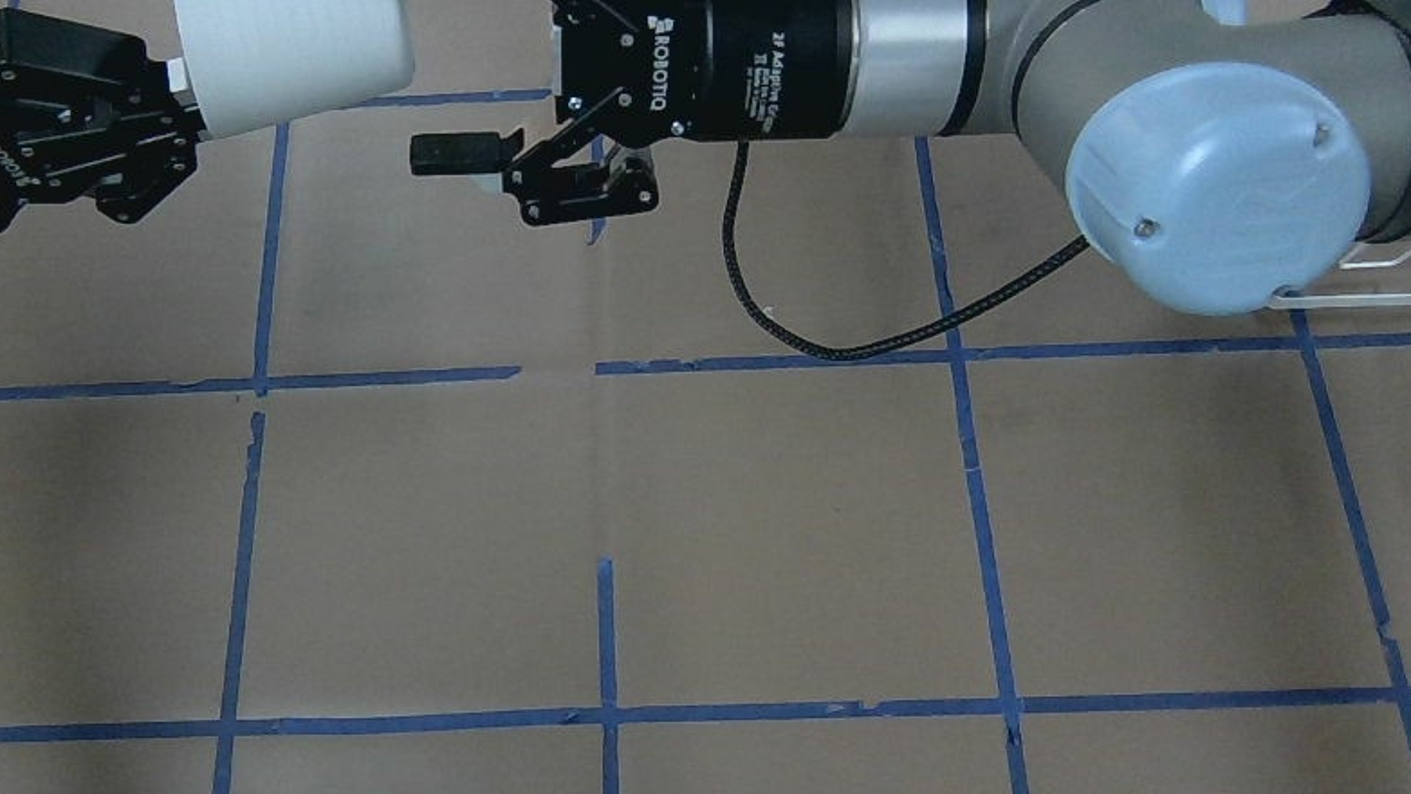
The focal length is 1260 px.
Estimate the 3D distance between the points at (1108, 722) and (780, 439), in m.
0.27
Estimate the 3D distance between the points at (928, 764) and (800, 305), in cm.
32.1
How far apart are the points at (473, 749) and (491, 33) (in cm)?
55.7
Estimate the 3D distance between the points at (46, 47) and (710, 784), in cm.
54.6
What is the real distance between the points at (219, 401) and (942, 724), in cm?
53.0
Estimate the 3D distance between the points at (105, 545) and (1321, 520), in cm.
79.9
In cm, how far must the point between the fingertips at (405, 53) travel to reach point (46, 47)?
13.9
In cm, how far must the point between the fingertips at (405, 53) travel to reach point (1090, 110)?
25.5
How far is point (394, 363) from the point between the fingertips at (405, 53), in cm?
41.8
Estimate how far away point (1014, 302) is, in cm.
89.0
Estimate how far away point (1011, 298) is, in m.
0.89
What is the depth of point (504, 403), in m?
0.88
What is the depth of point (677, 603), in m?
0.81
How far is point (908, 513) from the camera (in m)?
0.83
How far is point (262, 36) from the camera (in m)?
0.48
